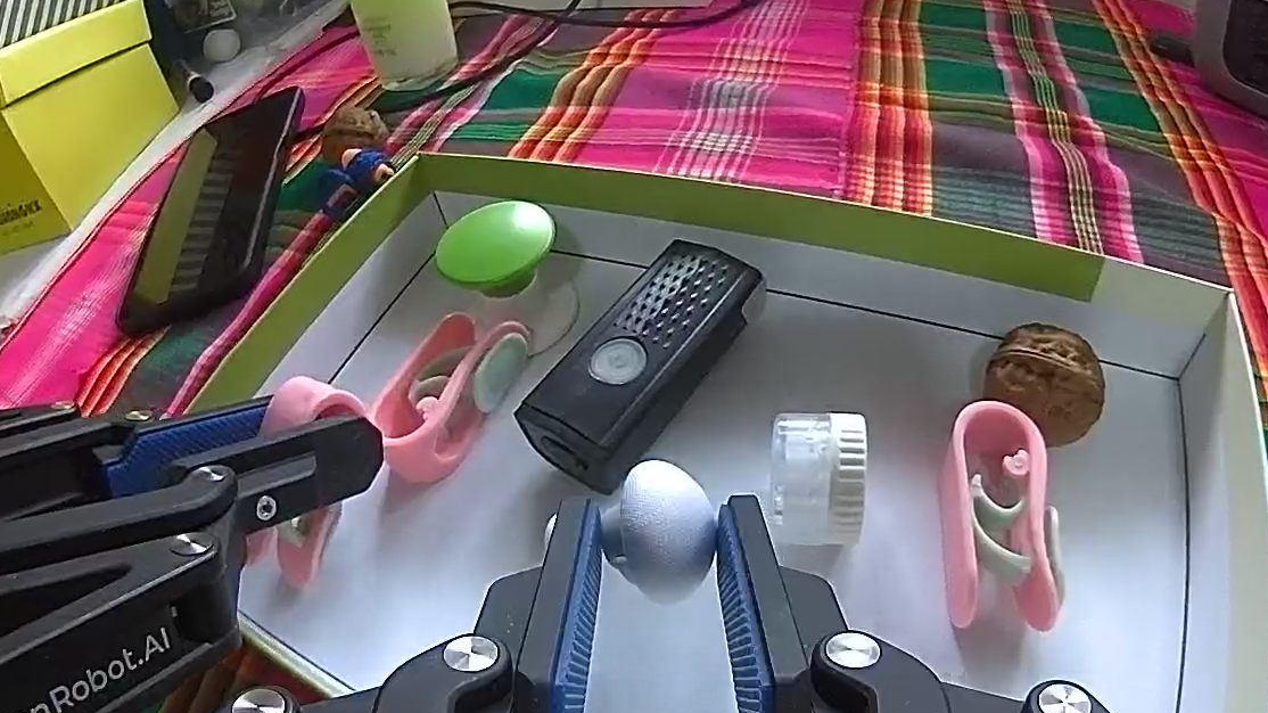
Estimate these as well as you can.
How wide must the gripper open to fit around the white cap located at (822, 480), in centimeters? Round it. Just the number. 2
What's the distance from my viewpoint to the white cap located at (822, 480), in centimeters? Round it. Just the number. 13
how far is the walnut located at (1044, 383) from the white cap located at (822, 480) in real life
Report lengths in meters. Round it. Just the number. 0.06
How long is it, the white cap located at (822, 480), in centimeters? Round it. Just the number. 3
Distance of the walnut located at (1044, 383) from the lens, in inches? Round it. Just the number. 5
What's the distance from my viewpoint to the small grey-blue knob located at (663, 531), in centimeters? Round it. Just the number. 11
